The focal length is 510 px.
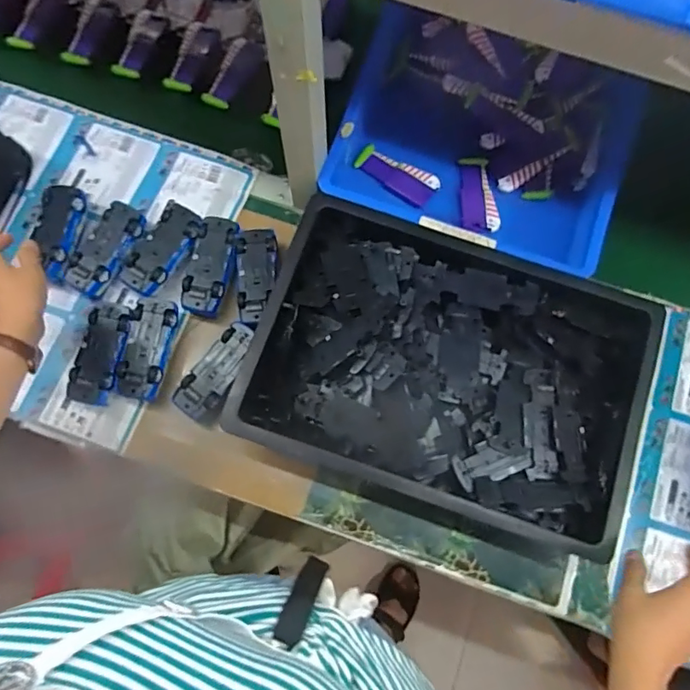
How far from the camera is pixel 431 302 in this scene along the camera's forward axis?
62.9cm

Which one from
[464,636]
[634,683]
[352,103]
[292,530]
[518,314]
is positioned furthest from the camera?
[464,636]

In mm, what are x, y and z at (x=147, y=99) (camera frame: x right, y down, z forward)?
(-289, -359, 787)

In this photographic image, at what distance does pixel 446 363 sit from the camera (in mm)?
624

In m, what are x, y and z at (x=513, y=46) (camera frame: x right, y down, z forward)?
(0.244, -0.427, 0.761)

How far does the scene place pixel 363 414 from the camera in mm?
572

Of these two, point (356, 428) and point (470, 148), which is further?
point (470, 148)

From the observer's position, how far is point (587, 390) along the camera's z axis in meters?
0.604

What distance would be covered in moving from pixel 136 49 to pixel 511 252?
64.0 centimetres

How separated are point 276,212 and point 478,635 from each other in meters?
1.131

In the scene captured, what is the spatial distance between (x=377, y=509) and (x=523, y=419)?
8.22 inches

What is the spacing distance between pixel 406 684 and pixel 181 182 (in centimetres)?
68.4

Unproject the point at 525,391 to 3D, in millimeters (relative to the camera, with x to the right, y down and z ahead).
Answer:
(214, 57, 595)

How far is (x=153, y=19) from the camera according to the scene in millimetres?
817

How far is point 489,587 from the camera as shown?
59.7 centimetres

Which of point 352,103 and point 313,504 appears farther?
point 352,103

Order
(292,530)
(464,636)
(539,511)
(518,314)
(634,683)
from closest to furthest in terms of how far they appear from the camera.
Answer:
(634,683) < (539,511) < (518,314) < (292,530) < (464,636)

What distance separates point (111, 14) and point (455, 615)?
4.760 feet

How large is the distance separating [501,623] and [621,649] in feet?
3.158

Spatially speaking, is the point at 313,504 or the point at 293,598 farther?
the point at 313,504

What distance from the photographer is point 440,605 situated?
1.319 meters

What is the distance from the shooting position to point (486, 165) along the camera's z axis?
76.5 centimetres

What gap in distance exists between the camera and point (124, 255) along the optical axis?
68.0 cm
